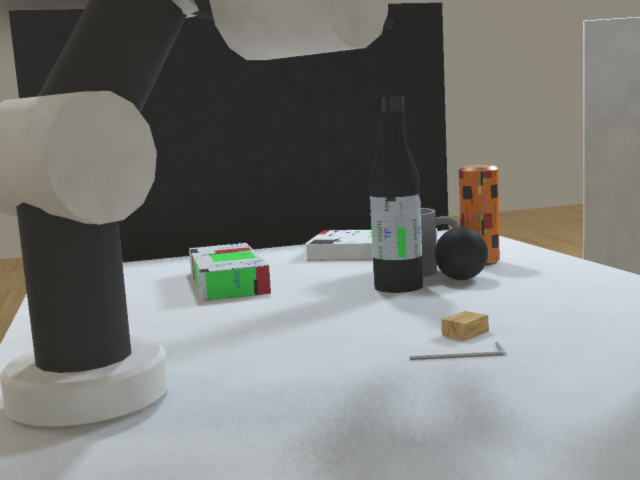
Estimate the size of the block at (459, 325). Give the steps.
True size ≈ 4.5 cm
Edge pixels: (442, 325), (488, 325)
Apparent size = 488 - 442 = 46 px
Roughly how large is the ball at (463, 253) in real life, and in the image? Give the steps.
True size ≈ 6.4 cm
Edge pixels: (434, 253), (487, 253)
Apparent size = 487 - 434 = 53 px
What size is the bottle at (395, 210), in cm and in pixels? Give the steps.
True size ≈ 23.0 cm
Edge pixels: (391, 97), (399, 292)
Apparent size = √((399 - 391)² + (292 - 97)²) = 195 px
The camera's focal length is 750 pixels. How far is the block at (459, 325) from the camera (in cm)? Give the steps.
Distance from the camera = focal length · true size / apparent size = 750 · 4.5 / 46 = 73.4 cm
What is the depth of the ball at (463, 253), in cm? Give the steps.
Distance from the camera = focal length · true size / apparent size = 750 · 6.4 / 53 = 90.6 cm
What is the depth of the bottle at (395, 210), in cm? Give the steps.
Distance from the camera = focal length · true size / apparent size = 750 · 23.0 / 195 = 88.5 cm
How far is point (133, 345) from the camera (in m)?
0.624
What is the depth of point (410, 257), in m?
0.897
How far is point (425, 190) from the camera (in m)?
1.455
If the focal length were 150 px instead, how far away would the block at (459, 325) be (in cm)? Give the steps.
Distance from the camera = focal length · true size / apparent size = 150 · 4.5 / 46 = 14.7 cm
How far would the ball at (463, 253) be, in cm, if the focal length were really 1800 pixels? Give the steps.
Distance from the camera = focal length · true size / apparent size = 1800 · 6.4 / 53 = 217.4 cm
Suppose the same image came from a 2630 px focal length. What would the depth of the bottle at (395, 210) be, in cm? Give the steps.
Distance from the camera = focal length · true size / apparent size = 2630 · 23.0 / 195 = 310.2 cm
